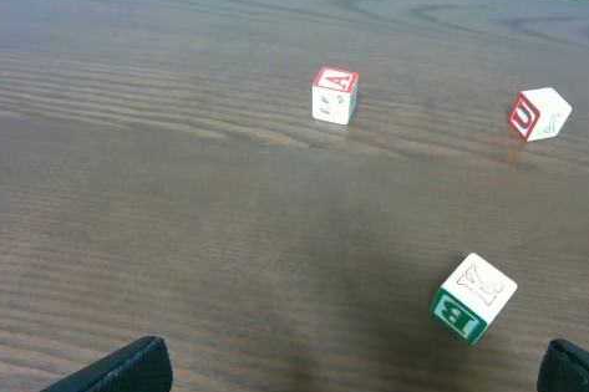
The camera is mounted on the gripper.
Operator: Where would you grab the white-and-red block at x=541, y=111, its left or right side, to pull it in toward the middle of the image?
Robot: left
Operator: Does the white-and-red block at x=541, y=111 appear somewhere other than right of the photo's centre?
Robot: no
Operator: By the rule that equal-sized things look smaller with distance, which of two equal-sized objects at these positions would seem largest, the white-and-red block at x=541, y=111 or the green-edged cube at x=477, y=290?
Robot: the green-edged cube
